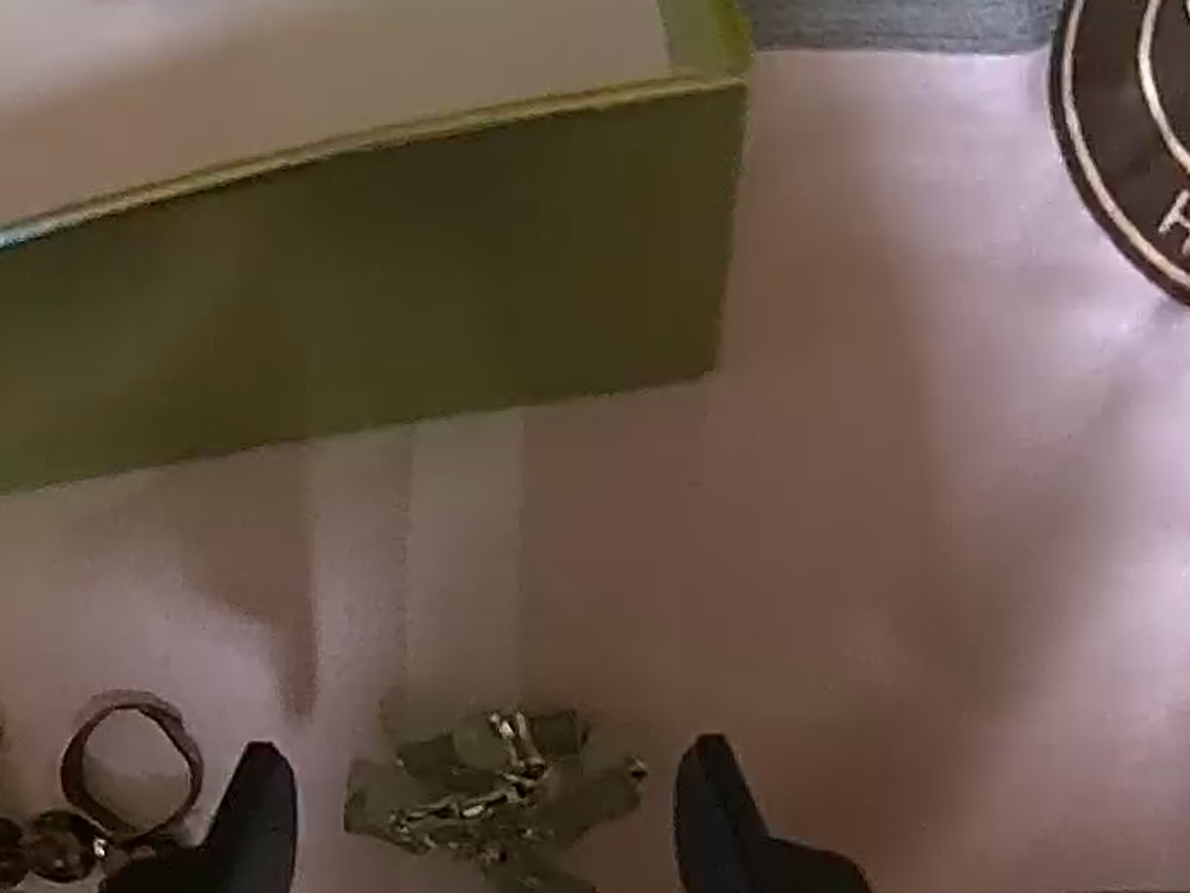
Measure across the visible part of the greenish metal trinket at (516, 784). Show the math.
True span ≈ 2.5 cm
Opposite edges: (468, 867), (563, 706)
Apparent span = sqrt((563 - 468)^2 + (867 - 706)^2) = 187 px
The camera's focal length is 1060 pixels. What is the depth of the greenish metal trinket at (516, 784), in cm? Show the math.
Distance from the camera = focal length * true span / apparent span = 1060 * 2.5 / 187 = 14.2 cm
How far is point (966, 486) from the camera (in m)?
0.133
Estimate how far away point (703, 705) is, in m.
0.134
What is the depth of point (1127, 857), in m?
0.117
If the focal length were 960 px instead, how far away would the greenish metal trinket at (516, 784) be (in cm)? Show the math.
Distance from the camera = focal length * true span / apparent span = 960 * 2.5 / 187 = 12.8 cm
